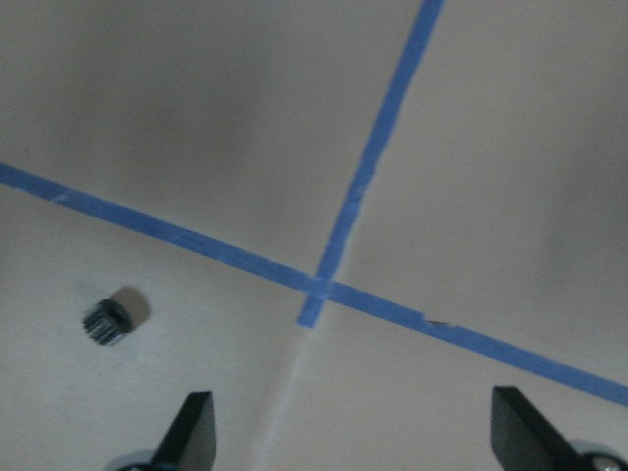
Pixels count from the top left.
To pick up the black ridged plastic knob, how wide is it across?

About 2 centimetres, judging by the image.

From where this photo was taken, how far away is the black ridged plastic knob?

About 24 centimetres from the camera.

